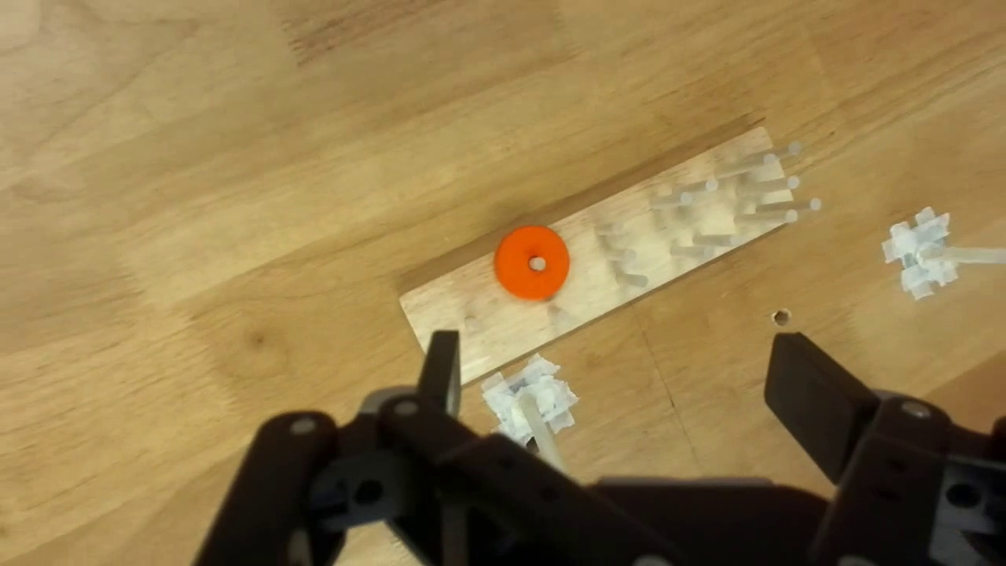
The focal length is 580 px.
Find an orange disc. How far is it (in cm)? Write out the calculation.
Position in the image: (515, 274)
Endpoints: (493, 264), (570, 264)
Size in pixels = 570 - 493 = 77 px
Real size ≈ 3.9 cm
Distance from the camera = focal length · real size / size in pixels = 580 · 3.9 / 77 = 29.4 cm
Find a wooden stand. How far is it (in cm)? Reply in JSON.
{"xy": [503, 338], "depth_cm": 29.1}
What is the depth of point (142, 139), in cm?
26.8
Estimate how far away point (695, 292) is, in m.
0.322
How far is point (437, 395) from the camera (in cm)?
12.4
